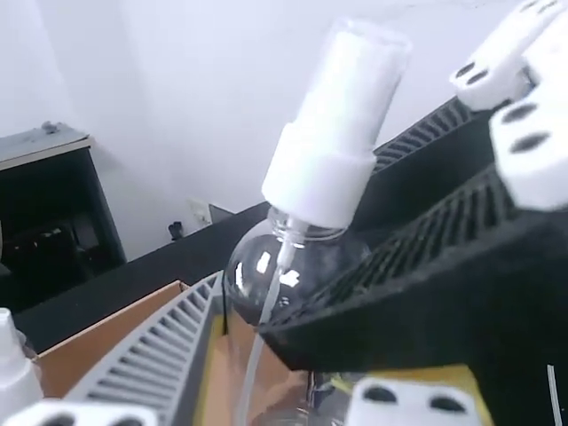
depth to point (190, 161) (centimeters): 133
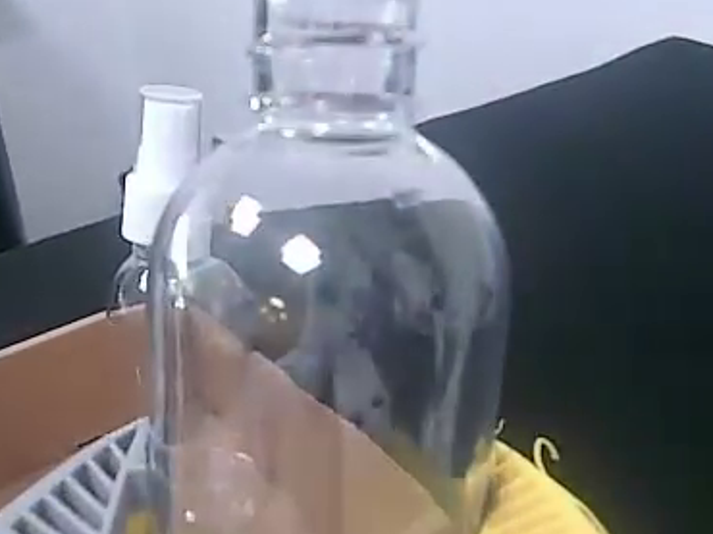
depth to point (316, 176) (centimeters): 10
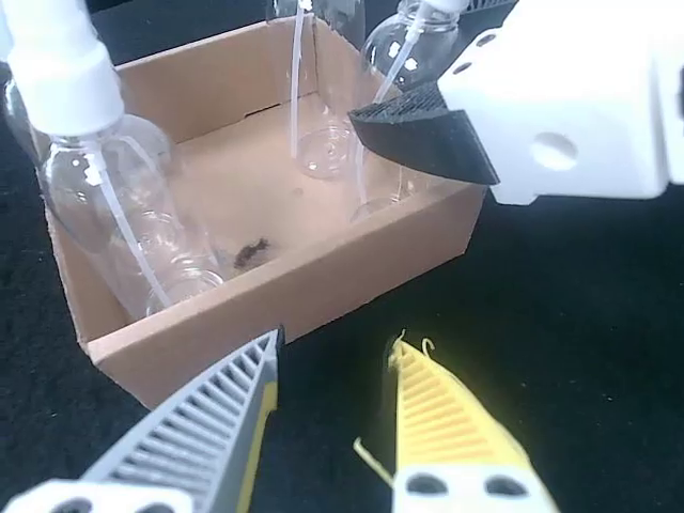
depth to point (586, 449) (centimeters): 18
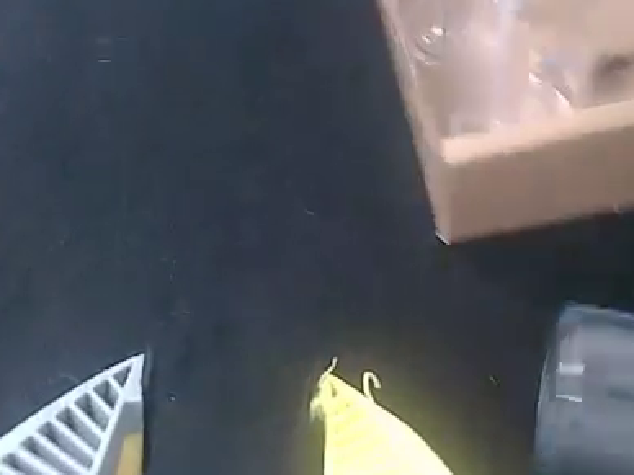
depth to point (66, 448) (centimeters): 10
